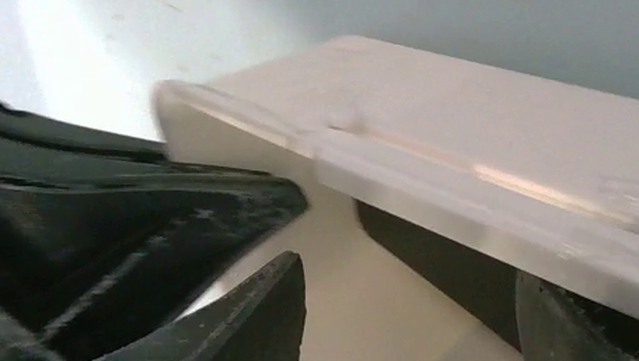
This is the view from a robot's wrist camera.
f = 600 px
pixel (569, 311) camera range: 0.097 meters
pixel (585, 34) ↔ pixel (261, 100) distance: 0.078 meters
real distance pixel (49, 6) to pixel (569, 311): 0.286 meters
farther of pixel (261, 100) and pixel (49, 6): pixel (49, 6)
camera depth of pixel (384, 249): 0.214 meters
pixel (230, 319) compared to pixel (81, 91), nearer: pixel (230, 319)
pixel (585, 34) camera depth: 0.137 meters
